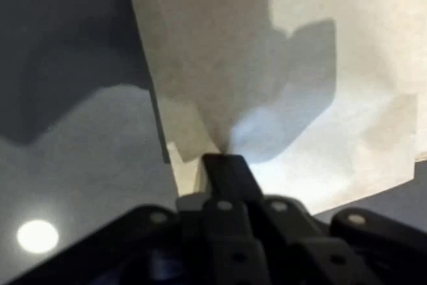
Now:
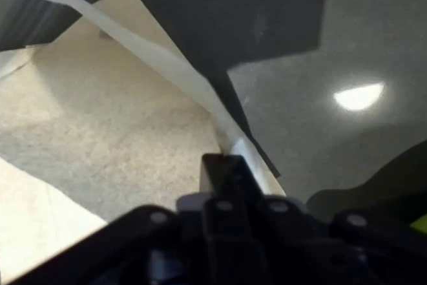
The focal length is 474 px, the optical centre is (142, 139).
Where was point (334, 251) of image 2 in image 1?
on the gripper
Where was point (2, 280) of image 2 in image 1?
[175, 188]
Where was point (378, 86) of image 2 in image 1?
out of view
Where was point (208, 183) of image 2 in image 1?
on the gripper
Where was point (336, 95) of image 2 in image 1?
out of view
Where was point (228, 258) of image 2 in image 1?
on the gripper
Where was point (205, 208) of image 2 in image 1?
on the gripper
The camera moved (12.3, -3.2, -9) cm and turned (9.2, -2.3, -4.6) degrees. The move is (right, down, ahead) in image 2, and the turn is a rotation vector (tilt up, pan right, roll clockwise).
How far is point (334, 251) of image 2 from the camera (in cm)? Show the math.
Same point in image 1: it moves with the camera, so can't triangulate
Estimated depth ≈ 10.1 cm
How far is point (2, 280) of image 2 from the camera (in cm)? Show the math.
Same point in image 1: (175, 188)
Lens distortion: small
Without the rotation = (175, 188) rotated by (-9.2, 2.3, 4.6) degrees = (188, 271)
Parallax in x = 188 − 2 = 186 px
Pixels from centre = 188 − 142 = 46 px
Depth = (focal length × move right − pixels from centre × move ahead) / parallax = (474 × 12.3 − 46 × (-9)) / 186 = (5830.2 − (-414)) / 186 = 6244.2 / 186 = 33.6 cm
